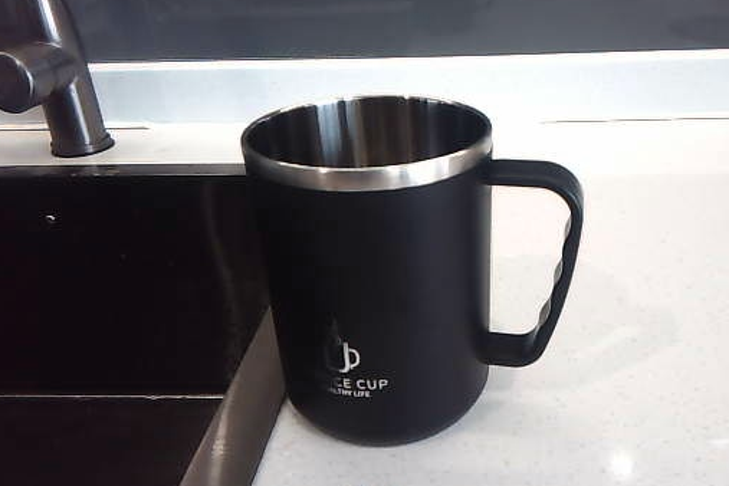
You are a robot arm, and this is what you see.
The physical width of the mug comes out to 10.5cm.
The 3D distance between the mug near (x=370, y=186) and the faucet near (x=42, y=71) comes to 41.4cm.
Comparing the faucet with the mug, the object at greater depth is the faucet.
